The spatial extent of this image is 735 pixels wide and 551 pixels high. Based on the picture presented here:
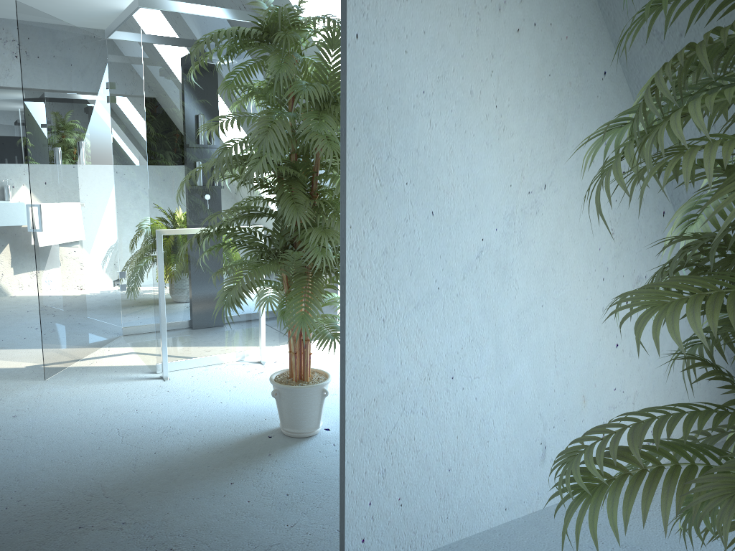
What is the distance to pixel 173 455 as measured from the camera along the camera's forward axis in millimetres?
1559

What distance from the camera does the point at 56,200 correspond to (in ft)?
4.41

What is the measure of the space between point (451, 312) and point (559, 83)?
817 mm

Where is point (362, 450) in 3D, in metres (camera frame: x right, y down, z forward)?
(-0.01, 0.51, 1.84)

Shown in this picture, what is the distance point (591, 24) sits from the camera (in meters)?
2.07

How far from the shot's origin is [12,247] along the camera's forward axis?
1.31m

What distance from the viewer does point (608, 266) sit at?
2.29 meters

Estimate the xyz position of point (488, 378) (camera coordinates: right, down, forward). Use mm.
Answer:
(391, 333, 2060)

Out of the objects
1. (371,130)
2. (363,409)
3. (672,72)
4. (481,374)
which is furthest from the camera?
(481,374)

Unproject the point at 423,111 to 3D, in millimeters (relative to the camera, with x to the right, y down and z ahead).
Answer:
(155, -458, 1777)

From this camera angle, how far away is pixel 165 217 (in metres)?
1.47

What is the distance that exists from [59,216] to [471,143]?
1.13 metres

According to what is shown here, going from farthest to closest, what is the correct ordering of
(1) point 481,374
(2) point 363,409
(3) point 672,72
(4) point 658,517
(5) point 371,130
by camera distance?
(4) point 658,517
(1) point 481,374
(2) point 363,409
(5) point 371,130
(3) point 672,72

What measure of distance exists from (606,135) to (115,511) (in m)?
1.40

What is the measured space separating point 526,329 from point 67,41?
155cm

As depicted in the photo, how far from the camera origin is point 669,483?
3.24 feet

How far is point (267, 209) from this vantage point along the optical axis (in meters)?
1.59

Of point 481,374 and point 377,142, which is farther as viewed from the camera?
point 481,374

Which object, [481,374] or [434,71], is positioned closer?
[434,71]

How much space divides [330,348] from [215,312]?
348mm

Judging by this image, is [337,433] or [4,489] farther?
[337,433]

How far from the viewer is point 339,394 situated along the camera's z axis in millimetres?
1788

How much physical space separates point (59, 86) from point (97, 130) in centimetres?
11
